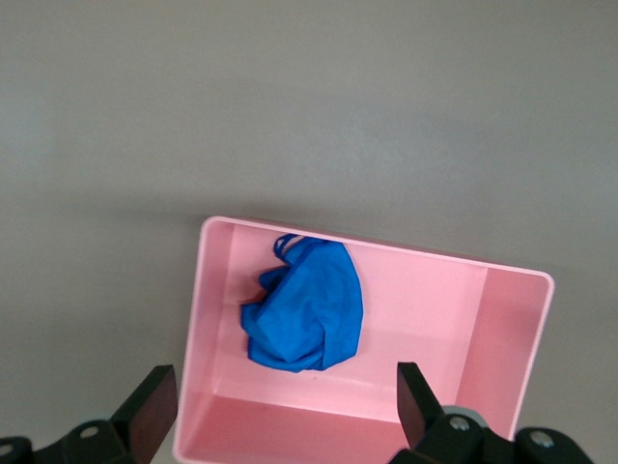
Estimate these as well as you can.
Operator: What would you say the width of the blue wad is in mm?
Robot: about 113 mm
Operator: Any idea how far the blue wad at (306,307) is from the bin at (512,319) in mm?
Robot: about 214 mm
